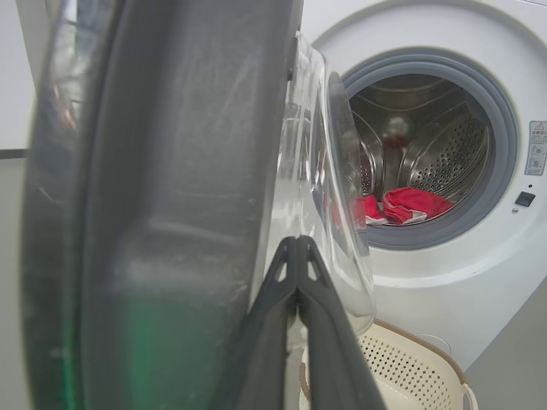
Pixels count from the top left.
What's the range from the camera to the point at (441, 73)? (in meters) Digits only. 0.364
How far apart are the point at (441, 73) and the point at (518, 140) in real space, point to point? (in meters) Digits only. 0.153
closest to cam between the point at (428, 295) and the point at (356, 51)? point at (356, 51)
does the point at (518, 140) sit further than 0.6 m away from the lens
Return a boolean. False
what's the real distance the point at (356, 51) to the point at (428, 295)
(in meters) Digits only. 0.460
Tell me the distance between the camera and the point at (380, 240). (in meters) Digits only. 0.522
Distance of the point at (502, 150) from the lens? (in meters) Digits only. 0.378
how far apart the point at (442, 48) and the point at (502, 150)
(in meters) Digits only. 0.177
